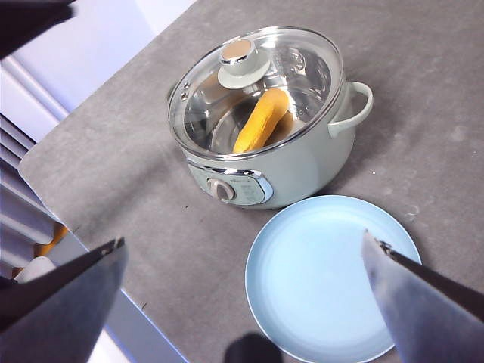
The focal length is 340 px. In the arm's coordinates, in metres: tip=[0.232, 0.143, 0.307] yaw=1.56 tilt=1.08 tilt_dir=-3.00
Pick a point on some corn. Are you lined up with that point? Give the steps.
Corn: pixel (261, 122)
Where the gripper would land if lowered straight down: below the image
Gap right in the image ≈ -0.035 m
Gap up in the image ≈ 0.309 m
Image right, in the arm's axes = (cos(yaw), sin(yaw)) = (cos(1.56), sin(1.56)) = (0.011, 1.000)
Image up, in the arm's axes = (-sin(yaw), cos(yaw)) = (-1.000, 0.011)
Move = gap right * image right + gap up * image up = -0.035 * (0.011, 1.000) + 0.309 * (-1.000, 0.011) = (-0.309, -0.032) m
New position = tip + move = (0.232, 0.143) + (-0.309, -0.032) = (-0.077, 0.111) m
Distance to move = sqrt((-0.309)^2 + (-0.032)^2) = 0.311 m
Lined up (within 0.02 m)? 0.311 >= 0.02, so no
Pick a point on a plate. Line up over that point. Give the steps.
Plate: pixel (332, 280)
Where the gripper would land if lowered straight down: below the image
Gap right in the image ≈ 0.026 m
Gap up in the image ≈ 0.101 m
Image right, in the arm's axes = (cos(yaw), sin(yaw)) = (cos(1.56), sin(1.56)) = (0.011, 1.000)
Image up, in the arm's axes = (-sin(yaw), cos(yaw)) = (-1.000, 0.011)
Move = gap right * image right + gap up * image up = 0.026 * (0.011, 1.000) + 0.101 * (-1.000, 0.011) = (-0.101, 0.027) m
New position = tip + move = (0.232, 0.143) + (-0.101, 0.027) = (0.131, 0.170) m
Distance to move = sqrt((-0.101)^2 + 0.027^2) = 0.105 m
Lined up to begin with (within 0.02 m)? 0.105 >= 0.02, so no
